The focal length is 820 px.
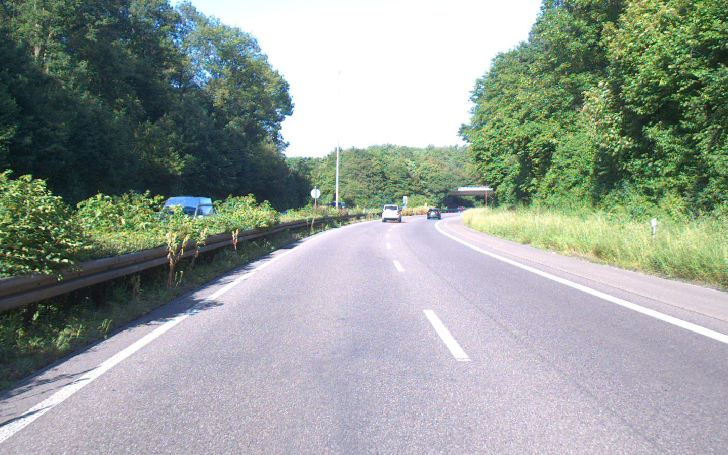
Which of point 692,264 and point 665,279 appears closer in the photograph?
point 692,264

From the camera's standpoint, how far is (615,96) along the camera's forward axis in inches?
1334

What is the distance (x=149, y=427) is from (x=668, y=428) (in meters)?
3.73

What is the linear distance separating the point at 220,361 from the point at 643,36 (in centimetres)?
2561

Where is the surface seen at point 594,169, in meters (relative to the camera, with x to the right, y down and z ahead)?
(12.48, -2.99, 43.94)

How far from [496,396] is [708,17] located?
70.7ft

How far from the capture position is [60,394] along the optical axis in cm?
676

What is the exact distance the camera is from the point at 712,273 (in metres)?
17.8

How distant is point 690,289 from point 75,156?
45988mm

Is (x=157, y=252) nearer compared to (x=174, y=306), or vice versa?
(x=174, y=306)

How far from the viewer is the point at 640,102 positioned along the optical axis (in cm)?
3116

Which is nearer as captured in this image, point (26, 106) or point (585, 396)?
point (585, 396)

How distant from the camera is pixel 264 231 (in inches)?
1121

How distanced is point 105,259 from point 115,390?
4.73 metres

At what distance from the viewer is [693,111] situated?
85.2 feet

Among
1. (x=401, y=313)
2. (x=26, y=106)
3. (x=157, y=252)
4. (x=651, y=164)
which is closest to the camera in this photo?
(x=401, y=313)

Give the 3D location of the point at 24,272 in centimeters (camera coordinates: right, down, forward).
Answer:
(-350, 43, 852)

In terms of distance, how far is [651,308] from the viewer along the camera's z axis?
1350 cm

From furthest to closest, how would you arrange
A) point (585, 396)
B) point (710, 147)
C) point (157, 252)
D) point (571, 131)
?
point (571, 131)
point (710, 147)
point (157, 252)
point (585, 396)

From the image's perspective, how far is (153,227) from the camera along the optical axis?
16.1 meters

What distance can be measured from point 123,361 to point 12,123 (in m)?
42.1

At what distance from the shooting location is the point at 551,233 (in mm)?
33746

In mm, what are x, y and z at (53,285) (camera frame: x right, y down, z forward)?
(-3533, 629, 9395)
